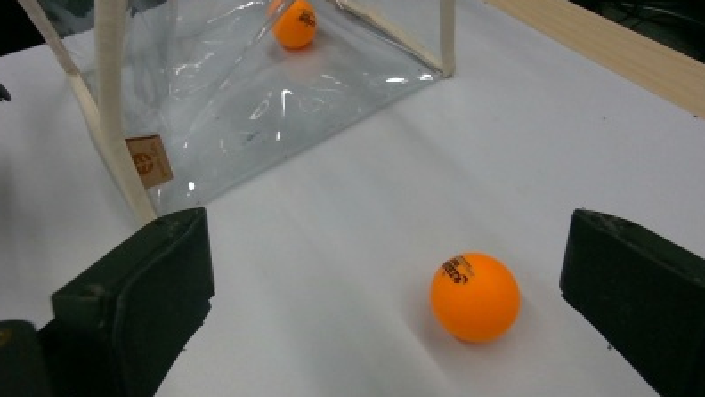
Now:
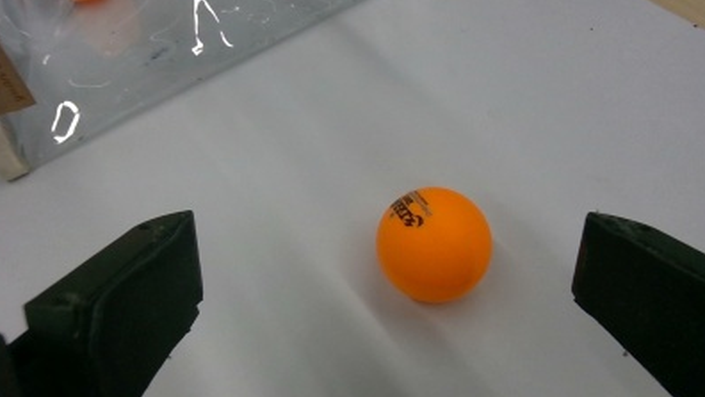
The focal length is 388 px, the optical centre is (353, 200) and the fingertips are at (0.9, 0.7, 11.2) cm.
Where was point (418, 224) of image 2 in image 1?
[464, 281]
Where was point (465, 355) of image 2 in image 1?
[501, 385]
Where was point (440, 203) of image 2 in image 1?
[480, 266]
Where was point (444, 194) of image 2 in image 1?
[483, 259]
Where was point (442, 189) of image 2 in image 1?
[481, 255]
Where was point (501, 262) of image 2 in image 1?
[528, 312]
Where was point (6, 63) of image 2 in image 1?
[162, 152]
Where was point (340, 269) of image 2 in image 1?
[402, 316]
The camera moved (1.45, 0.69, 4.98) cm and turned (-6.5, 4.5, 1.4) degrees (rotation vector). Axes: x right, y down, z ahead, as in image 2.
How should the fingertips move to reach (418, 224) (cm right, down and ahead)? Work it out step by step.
Match in image 1: (464, 281)
Lens distortion: small, but the shift is too small to rely on once the turn is undone
Depth ≈ 12.1 cm
Right of the camera = (x − centre x) × depth ÷ focal length = (418 − 353) × 12.1 ÷ 388 = 2.0 cm
Down from the camera = (y − centre y) × depth ÷ focal length = (224 − 200) × 12.1 ÷ 388 = 0.7 cm
From the fingertips = (right, down, depth) − fingertips = (2.0, 0.7, 12.1) − (0.9, 0.7, 11.2) = (1.1, 0.0, 0.9) cm
Would the fingertips close on that exact spot? maybe
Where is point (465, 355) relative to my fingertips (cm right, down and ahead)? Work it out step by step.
Match in image 1: (501, 385)
Lens distortion: small
With the camera's turn undone = (501, 385) rotated by (6.5, -4.5, -1.4) degrees = (465, 327)
Disparity in y = 327 − 355 = -28 px
Pixels from centre = 327 − 200 = 127 px
Depth = (focal length × move down − pixels from centre × move ahead) ÷ disparity = (388 × 0.69 − 127 × 4.98) ÷ (-28) = (267.72 − 632.46) ÷ (-28) = -364.74 ÷ (-28) = 13.0 cm
Right of the camera = (x − centre x) × depth ÷ focal length = (465 − 353) × 13.0 ÷ 388 = 3.8 cm
Down from the camera = (y − centre y) × depth ÷ focal length = (355 − 200) × 13.0 ÷ 388 = 5.2 cm
From the fingertips = (right, down, depth) − fingertips = (3.8, 5.2, 13.0) − (0.9, 0.7, 11.2) = (2.9, 4.5, 1.8) cm
Would the fingertips close on that exact spot? no
